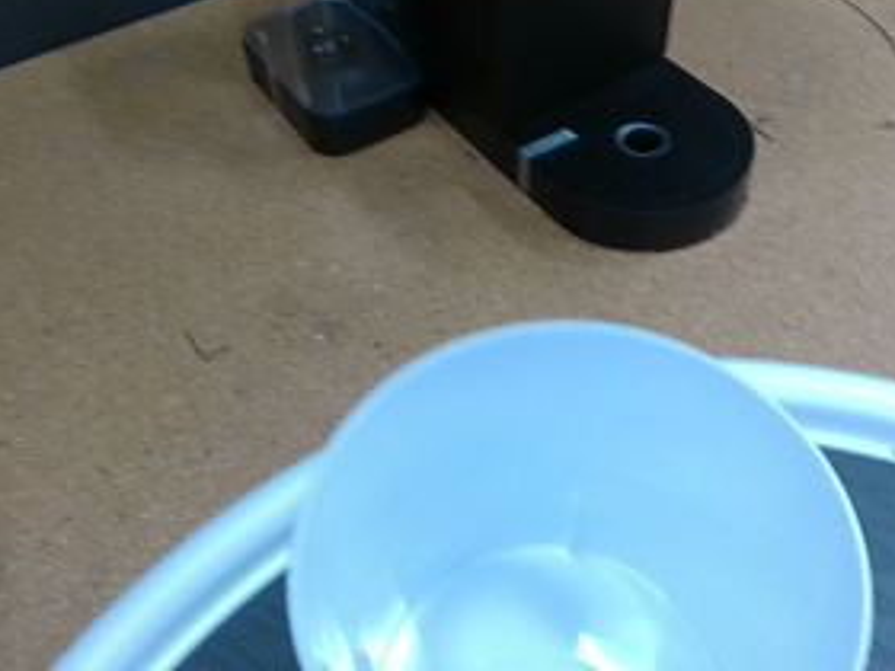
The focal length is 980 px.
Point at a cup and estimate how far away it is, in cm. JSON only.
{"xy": [557, 496], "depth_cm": 18.3}
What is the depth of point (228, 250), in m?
0.525
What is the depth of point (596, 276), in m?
0.501
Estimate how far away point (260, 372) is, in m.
0.468
